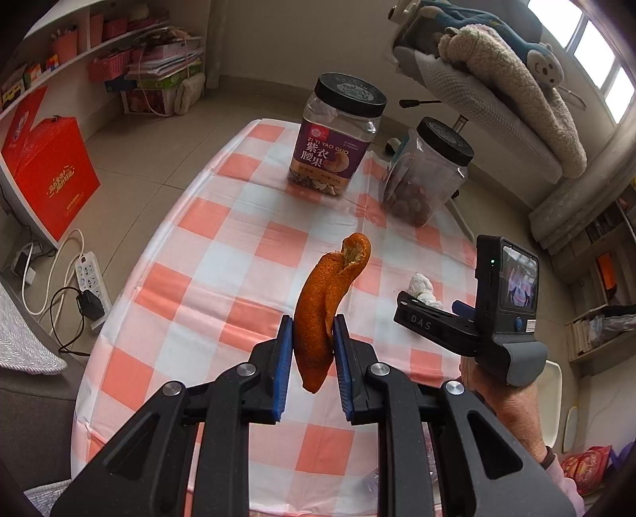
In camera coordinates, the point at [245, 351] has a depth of 23.6 centimetres.
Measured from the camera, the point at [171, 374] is 20.3 centimetres away.
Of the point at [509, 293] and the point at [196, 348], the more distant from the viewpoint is the point at [196, 348].
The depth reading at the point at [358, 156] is 30.1 centimetres.
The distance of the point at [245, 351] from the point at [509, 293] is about 24.9 centimetres.
